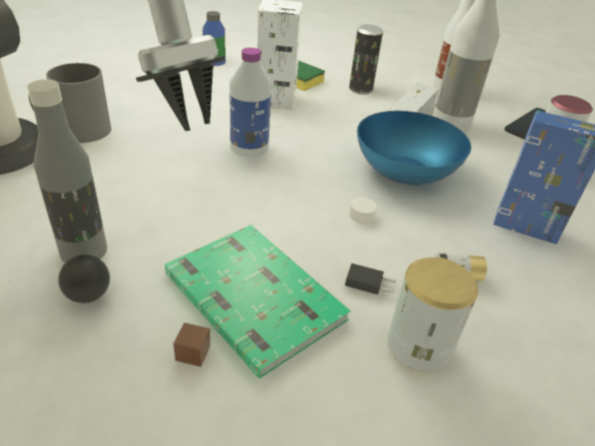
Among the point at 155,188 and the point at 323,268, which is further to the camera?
the point at 155,188

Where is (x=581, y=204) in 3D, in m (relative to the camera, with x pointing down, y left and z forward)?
(-0.029, -0.460, 0.851)

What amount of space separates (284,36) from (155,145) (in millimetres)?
306

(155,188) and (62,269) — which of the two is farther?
(155,188)

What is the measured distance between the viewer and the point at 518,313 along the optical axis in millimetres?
653

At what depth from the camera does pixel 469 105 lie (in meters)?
0.963

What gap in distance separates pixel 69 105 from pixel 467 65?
67.7 centimetres

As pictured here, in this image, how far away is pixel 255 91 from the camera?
0.818 m

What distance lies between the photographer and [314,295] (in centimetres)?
62.9

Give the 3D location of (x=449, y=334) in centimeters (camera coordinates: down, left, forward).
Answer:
(11.3, -15.4, 53.1)

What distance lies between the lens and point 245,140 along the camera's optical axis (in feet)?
2.860

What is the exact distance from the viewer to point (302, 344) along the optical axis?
58.1 centimetres

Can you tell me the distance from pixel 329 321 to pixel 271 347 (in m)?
0.077

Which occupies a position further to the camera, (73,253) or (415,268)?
(73,253)

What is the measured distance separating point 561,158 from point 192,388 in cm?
54.7

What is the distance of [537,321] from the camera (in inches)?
25.44

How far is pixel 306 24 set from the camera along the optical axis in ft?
4.739
